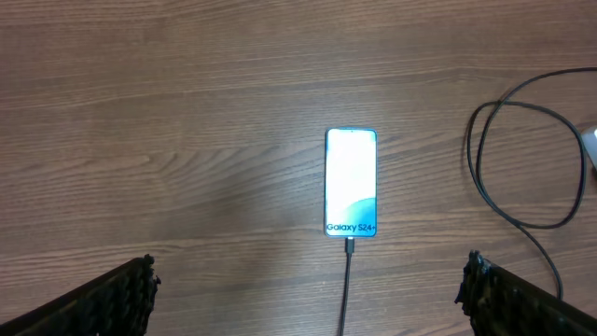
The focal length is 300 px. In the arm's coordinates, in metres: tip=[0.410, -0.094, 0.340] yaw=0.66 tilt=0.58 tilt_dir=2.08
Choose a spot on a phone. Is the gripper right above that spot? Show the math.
Phone: at (351, 143)
Where the gripper would land: (274, 220)
Gap right in the image ≈ 0.110 m
Gap up in the image ≈ 0.113 m
Image right, in the arm's axes = (cos(yaw), sin(yaw)) = (cos(0.66), sin(0.66)) = (0.790, 0.613)
Image up, in the arm's axes = (-sin(yaw), cos(yaw)) = (-0.613, 0.790)
Move = gap right × image right + gap up × image up = 0.110 × (0.790, 0.613) + 0.113 × (-0.613, 0.790) = (0.018, 0.157) m
Goal = tip + move = (0.410, -0.094) + (0.018, 0.157) = (0.428, 0.063) m
Length of the move = √(0.018² + 0.157²) = 0.158 m
Lined up (within 0.02 m)? 0.158 ≥ 0.02, so no
